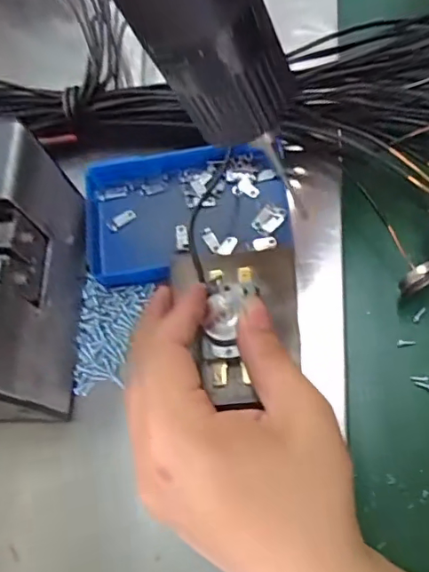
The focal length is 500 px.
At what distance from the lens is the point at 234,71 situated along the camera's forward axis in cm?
14.6

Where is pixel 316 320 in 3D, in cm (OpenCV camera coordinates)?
(6.2, 2.3, 29.4)

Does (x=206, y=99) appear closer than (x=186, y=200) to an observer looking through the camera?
Yes

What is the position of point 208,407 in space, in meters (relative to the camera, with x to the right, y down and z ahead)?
(-0.002, 0.049, 0.193)

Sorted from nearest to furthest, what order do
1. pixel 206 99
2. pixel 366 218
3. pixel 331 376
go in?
pixel 206 99
pixel 331 376
pixel 366 218

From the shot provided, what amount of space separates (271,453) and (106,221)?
18.6 centimetres

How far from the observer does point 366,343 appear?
0.279 metres

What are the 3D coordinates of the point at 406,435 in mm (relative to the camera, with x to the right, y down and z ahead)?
(105, 83, 252)

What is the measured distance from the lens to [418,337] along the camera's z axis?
27.2 cm

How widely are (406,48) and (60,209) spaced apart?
204 millimetres

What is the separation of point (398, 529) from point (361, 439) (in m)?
0.051

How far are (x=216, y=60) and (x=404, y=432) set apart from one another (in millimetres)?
202

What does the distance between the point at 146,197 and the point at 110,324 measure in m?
0.080

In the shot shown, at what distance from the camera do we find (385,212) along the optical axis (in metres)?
0.309

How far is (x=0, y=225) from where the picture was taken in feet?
0.795

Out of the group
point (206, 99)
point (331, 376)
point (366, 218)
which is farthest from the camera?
point (366, 218)

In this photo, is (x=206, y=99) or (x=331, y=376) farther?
(x=331, y=376)

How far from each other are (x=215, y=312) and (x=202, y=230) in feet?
0.253

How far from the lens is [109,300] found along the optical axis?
0.970 feet

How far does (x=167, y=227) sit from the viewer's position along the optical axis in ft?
1.002

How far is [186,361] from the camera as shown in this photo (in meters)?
0.205

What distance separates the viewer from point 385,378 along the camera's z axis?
0.876 ft
